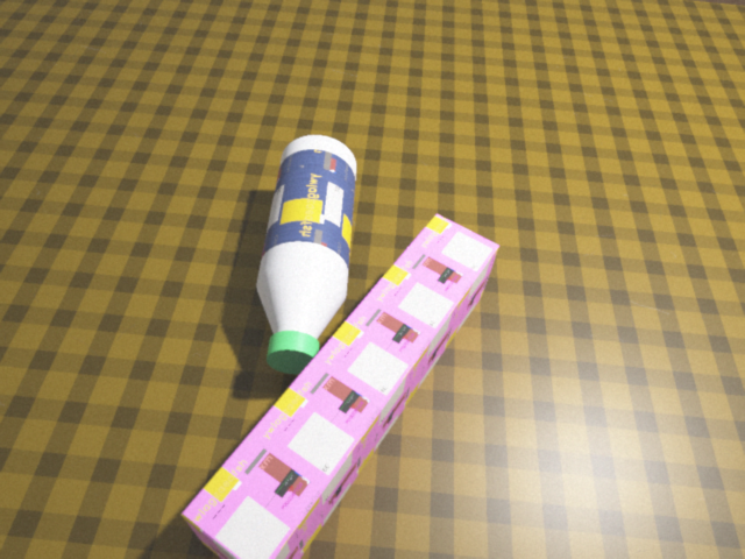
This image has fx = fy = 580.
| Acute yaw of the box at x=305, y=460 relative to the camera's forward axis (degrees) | 30 deg |
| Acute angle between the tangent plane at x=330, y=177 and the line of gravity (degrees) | 65 deg |
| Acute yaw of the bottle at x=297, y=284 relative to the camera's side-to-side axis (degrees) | 88 deg |
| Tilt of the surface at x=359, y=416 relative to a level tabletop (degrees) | 0 deg |
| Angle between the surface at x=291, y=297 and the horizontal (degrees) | 27 deg |
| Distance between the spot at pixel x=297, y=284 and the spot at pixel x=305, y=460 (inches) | 4.3 inches |
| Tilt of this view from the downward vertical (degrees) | 37 deg |
